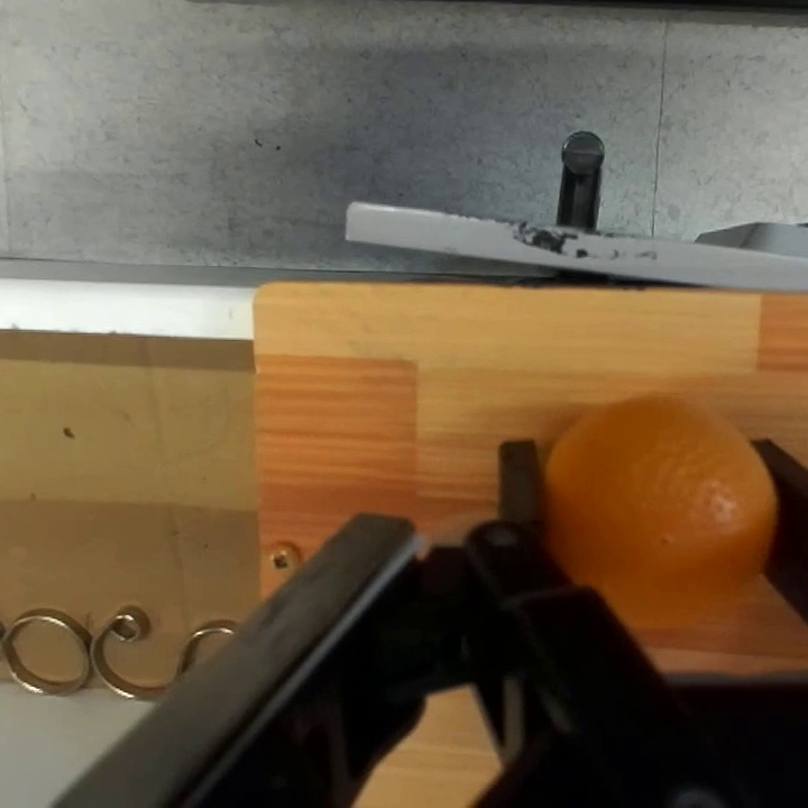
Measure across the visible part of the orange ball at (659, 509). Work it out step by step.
Real size ≈ 4.2 cm
Endpoints: (574, 424), (740, 590)
Size in pixels = √((740 - 574)² + (590 - 424)²) = 235 px
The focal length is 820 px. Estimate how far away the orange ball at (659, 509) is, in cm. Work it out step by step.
Depth = focal length × real size / size in pixels = 820 × 4.2 / 235 = 14.7 cm
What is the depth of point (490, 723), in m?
0.12
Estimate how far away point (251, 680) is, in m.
0.09
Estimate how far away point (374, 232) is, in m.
0.19
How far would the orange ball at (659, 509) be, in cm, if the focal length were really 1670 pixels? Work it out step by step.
Depth = focal length × real size / size in pixels = 1670 × 4.2 / 235 = 29.8 cm
